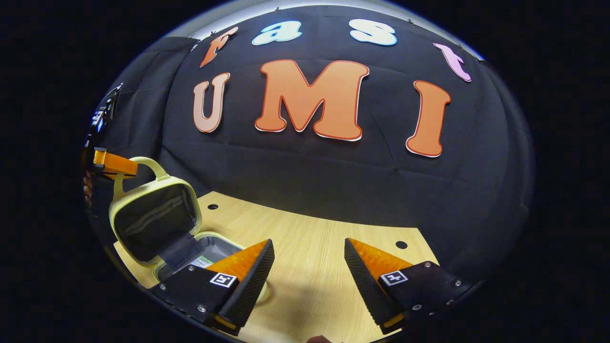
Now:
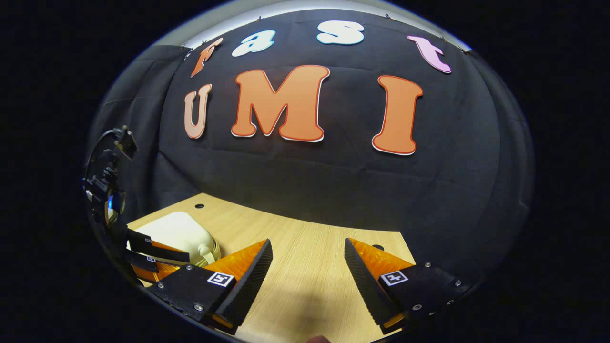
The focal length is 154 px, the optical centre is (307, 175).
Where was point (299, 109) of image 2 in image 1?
[338, 105]
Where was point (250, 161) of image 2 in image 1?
[277, 158]
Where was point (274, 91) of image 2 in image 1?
[308, 84]
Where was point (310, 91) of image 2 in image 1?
[349, 88]
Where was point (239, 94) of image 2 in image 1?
[265, 84]
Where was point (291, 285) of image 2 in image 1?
[332, 287]
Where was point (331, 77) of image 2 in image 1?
[370, 76]
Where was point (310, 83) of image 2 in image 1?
[349, 79]
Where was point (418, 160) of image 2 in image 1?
[442, 162]
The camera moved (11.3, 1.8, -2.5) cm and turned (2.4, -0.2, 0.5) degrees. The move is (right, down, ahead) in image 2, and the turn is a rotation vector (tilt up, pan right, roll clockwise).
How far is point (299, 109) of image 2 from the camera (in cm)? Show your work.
Same point in image 1: (338, 105)
Lens distortion: too large to triangulate
Estimated depth ≈ 44.1 cm
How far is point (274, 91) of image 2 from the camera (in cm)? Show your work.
Same point in image 1: (308, 84)
Lens distortion: too large to triangulate
Estimated depth ≈ 43.5 cm
